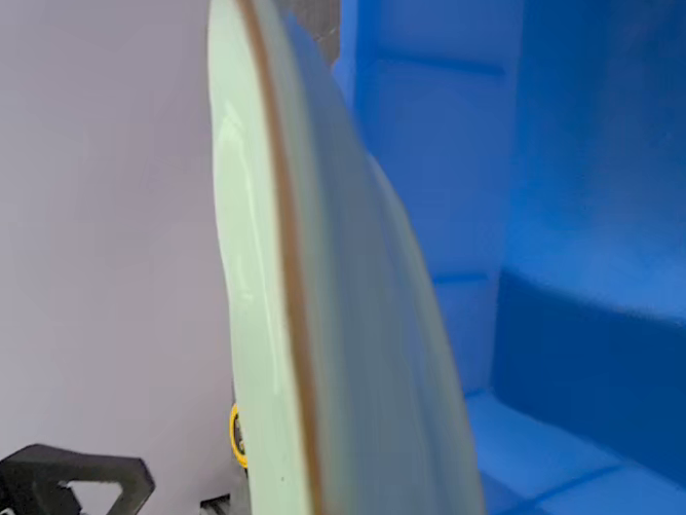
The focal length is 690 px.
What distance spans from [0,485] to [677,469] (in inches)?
11.93

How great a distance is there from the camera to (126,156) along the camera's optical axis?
68.2cm

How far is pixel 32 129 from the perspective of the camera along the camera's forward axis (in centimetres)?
64.4

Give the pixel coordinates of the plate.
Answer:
[355,391]

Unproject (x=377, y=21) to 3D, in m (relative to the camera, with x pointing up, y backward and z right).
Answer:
(0.092, -0.296, 0.017)

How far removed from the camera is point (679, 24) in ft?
0.842

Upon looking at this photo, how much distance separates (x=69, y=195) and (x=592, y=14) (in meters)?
0.508

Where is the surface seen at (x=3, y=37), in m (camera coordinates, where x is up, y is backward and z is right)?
(0.166, -0.628, -0.268)

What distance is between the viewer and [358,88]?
11.75 inches

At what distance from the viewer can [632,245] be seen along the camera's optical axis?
0.917 ft

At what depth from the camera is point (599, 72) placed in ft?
0.957

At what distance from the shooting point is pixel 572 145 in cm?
30.7

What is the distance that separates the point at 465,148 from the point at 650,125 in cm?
8.9

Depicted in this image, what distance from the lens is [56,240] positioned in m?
0.666

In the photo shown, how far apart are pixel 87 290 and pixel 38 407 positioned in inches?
4.31
